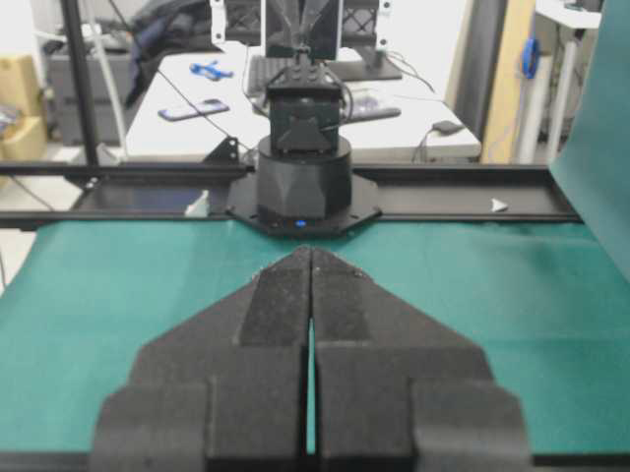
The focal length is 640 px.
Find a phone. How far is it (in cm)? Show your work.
Location: (209, 107)
Edge pixels: (160, 117), (224, 104)
Size in the image = sqrt((224 - 160)^2 + (117 - 104)^2) = 65 px
Actual size: about 13.7 cm
Depth = focal length * actual size / size in the image = 640 * 13.7 / 65 = 134.9 cm
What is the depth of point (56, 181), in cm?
98.0
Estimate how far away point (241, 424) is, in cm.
7.9
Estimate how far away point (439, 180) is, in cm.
97.4
